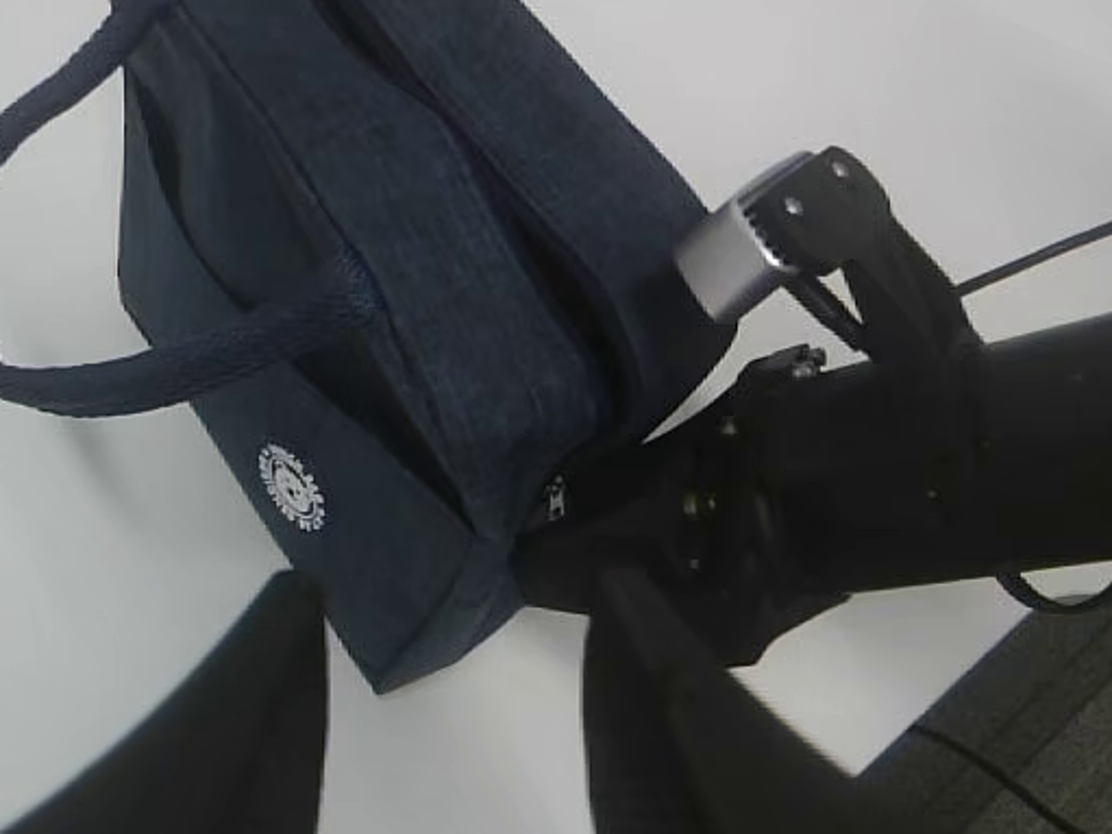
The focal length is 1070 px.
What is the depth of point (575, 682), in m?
0.406
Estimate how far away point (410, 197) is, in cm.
25.7
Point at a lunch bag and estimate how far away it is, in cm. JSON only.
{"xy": [394, 203], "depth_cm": 25.5}
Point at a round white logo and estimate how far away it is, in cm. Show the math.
Pixel: (297, 484)
Edges: (266, 448), (319, 527)
Size in the image = sqrt((319 - 266)^2 + (527 - 448)^2) = 95 px
Actual size ≈ 3.0 cm
Depth = focal length * actual size / size in the image = 1070 * 3.0 / 95 = 33.8 cm
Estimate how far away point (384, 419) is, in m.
0.262
